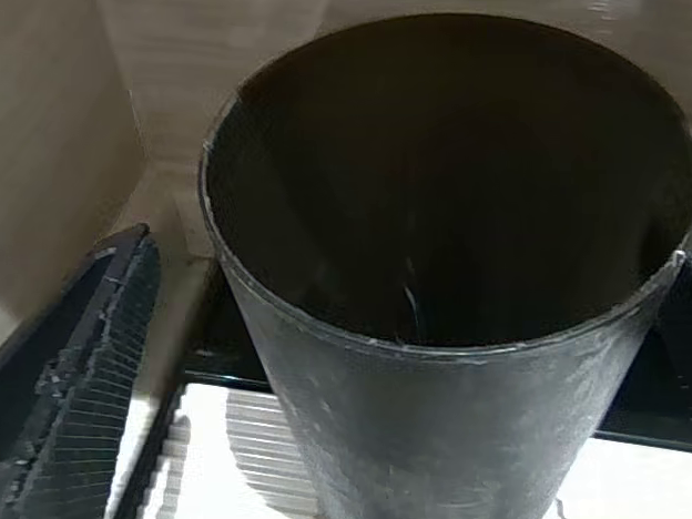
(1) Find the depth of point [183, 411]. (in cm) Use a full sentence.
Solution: Measured from the camera, point [183, 411] is 21 cm away.
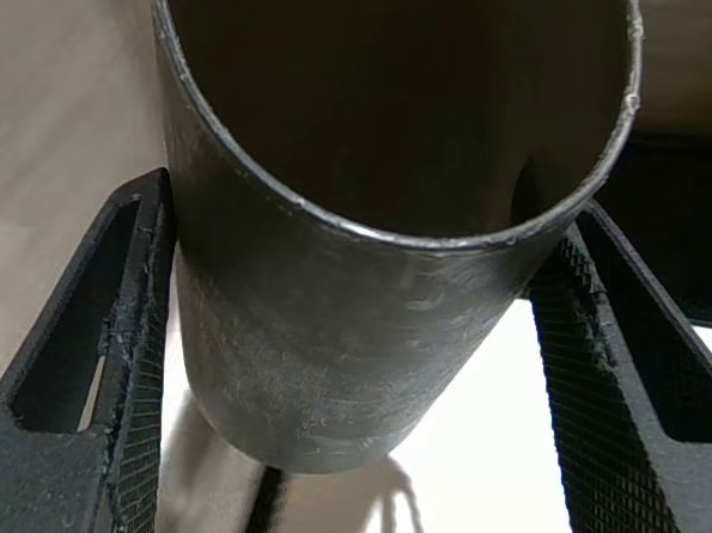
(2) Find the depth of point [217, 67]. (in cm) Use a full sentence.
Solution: Measured from the camera, point [217, 67] is 11 cm away.
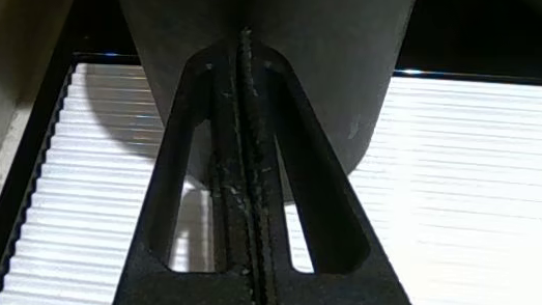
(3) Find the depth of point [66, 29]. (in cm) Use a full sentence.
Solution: Measured from the camera, point [66, 29] is 22 cm away.
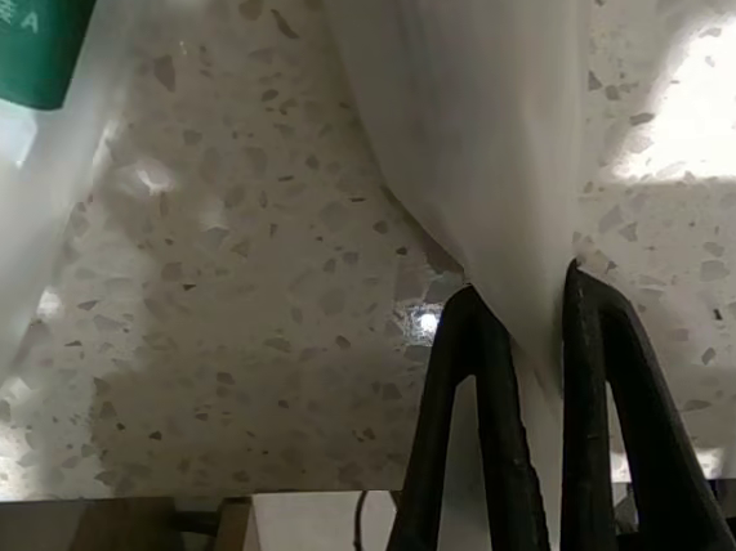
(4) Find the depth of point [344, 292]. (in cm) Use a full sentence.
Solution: Measured from the camera, point [344, 292] is 13 cm away.
